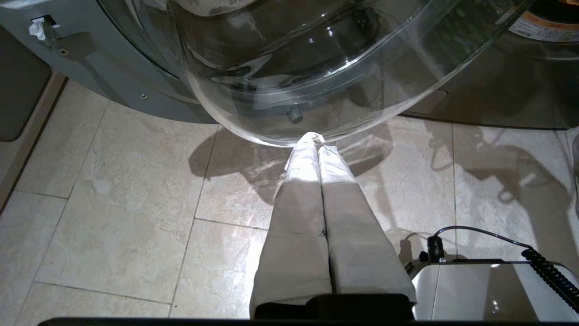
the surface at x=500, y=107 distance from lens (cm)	77.3
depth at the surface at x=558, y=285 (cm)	47.8
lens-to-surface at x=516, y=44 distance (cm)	59.0
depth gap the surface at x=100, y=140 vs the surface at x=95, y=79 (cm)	57.8
